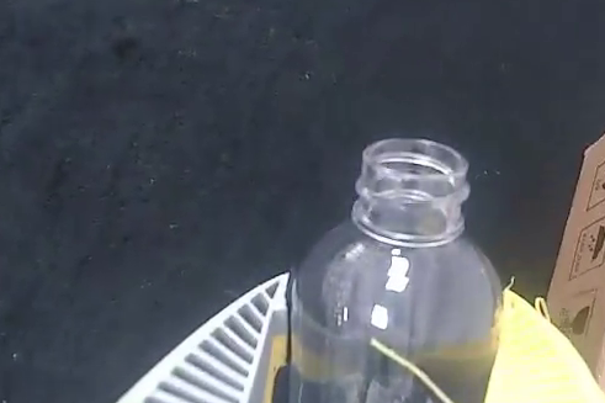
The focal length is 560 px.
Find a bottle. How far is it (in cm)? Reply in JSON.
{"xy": [394, 277], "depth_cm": 10.9}
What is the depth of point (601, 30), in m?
0.287
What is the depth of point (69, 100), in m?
0.215
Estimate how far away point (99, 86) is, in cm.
21.9
